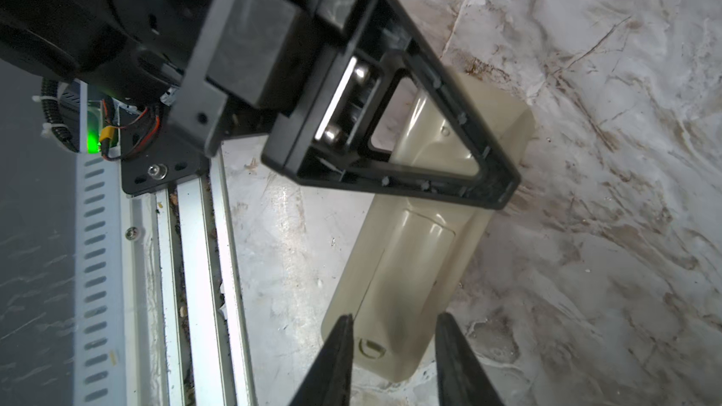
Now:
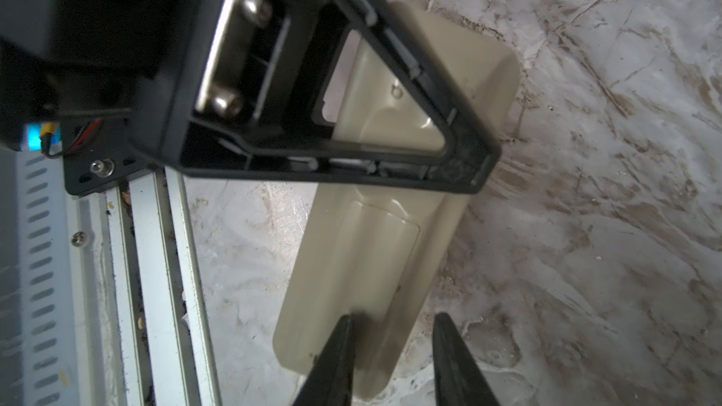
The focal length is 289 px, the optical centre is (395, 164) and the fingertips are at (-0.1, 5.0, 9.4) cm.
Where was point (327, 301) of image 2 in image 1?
[376, 293]
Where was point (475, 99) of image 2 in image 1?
[502, 140]
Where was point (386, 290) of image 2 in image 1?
[425, 285]
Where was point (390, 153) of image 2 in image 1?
[438, 175]
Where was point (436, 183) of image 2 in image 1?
[472, 200]
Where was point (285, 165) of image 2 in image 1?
[363, 180]
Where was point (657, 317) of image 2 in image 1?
[636, 324]
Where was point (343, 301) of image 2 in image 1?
[388, 294]
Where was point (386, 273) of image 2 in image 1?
[426, 270]
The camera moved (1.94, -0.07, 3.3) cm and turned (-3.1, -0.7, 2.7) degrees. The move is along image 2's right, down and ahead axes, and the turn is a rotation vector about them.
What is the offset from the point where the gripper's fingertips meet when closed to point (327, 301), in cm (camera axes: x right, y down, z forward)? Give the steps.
Same point in image 1: (376, 293)
Lens distortion: small
Corrected for the turn = (376, 293) rotated by (3.1, 0.7, -2.7) degrees = (386, 275)
Disparity in x = 386 - 327 = 59 px
Pixels from centre = 386 - 395 = -9 px
Depth = (focal length * move right - pixels from centre * move ahead) / disparity = (289 * 1.94 - (-9) * 3.3) / 59 = (560.66 - (-29.7)) / 59 = 590.36 / 59 = 10.0 cm
Right of the camera: about -2.4 cm
Down from the camera: about 4.4 cm
Offset = (right, down, depth) - fingertips = (-2.4, 4.4, 10.0) - (-0.1, 5.0, 9.4) = (-2.3, -0.6, 0.6) cm
If I closed now, would that point be between the fingertips? maybe
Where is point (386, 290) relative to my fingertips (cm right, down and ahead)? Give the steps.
Same point in image 1: (425, 285)
Lens distortion: small
Corrected for the turn = (425, 285) rotated by (3.1, 0.7, -2.7) degrees = (433, 266)
Disparity in x = 433 - 386 = 47 px
Pixels from centre = 433 - 395 = 38 px
Depth = (focal length * move right - pixels from centre * move ahead) / disparity = (289 * 1.94 - 38 * 3.3) / 47 = (560.66 - 125.4) / 47 = 435.26 / 47 = 9.3 cm
Right of the camera: about -0.3 cm
Down from the camera: about 3.8 cm
Offset = (right, down, depth) - fingertips = (-0.3, 3.8, 9.3) - (-0.1, 5.0, 9.4) = (-0.2, -1.2, -0.1) cm
If I closed now, would that point be between the fingertips? maybe
